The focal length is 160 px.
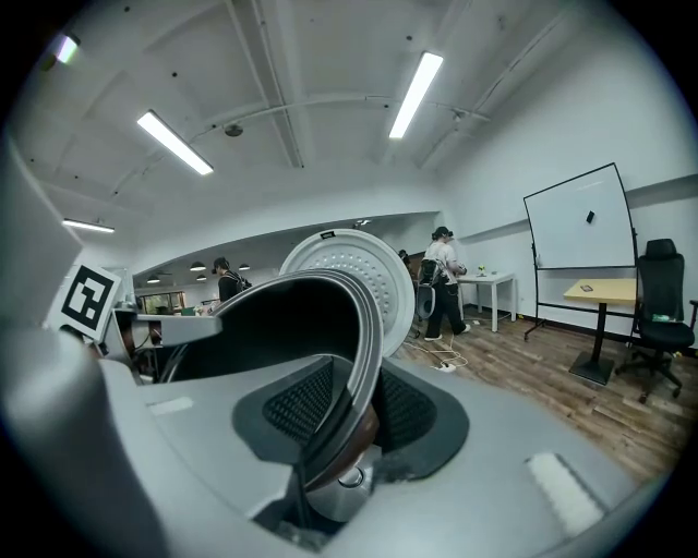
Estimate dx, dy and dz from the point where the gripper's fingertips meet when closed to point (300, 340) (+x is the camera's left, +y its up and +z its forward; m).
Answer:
(0.052, -0.018, 0.069)

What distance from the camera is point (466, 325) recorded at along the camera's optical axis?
2.112m

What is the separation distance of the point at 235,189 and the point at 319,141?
1.889m

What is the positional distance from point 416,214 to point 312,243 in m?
3.248

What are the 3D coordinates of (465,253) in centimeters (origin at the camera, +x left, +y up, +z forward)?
(-219.6, 48.1, 283.4)

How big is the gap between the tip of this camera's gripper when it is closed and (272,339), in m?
0.114

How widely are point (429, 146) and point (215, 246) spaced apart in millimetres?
4525

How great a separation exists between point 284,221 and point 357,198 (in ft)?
4.589

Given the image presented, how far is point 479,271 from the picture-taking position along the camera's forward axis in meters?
2.558

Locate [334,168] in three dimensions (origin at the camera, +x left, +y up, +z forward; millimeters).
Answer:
(349, 2109, 2814)

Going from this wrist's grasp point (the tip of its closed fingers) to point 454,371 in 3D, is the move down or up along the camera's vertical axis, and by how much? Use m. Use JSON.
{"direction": "down", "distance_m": 0.912}

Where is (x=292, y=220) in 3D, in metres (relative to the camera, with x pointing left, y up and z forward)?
(1.074, 1.035, 2.785)

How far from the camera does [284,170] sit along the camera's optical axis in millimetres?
2726

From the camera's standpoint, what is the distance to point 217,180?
2.539 metres

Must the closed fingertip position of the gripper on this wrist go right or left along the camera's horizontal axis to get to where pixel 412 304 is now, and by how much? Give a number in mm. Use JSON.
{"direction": "right", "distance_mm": 110}

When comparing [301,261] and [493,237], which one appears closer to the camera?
[301,261]

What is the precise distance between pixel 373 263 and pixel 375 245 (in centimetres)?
3.2

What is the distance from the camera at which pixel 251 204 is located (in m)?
2.707

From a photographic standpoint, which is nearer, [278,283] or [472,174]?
[278,283]

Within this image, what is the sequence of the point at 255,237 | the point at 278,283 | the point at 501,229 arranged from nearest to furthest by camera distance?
the point at 278,283 < the point at 501,229 < the point at 255,237

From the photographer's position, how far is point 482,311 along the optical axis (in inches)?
102.12

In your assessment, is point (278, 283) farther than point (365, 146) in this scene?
No

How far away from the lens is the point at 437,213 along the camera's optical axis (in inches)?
119.79

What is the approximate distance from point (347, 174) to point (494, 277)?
3052 mm

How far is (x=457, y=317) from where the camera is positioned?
1.997 meters

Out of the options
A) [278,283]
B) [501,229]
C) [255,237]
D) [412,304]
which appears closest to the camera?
[278,283]

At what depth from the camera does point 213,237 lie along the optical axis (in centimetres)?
265.8
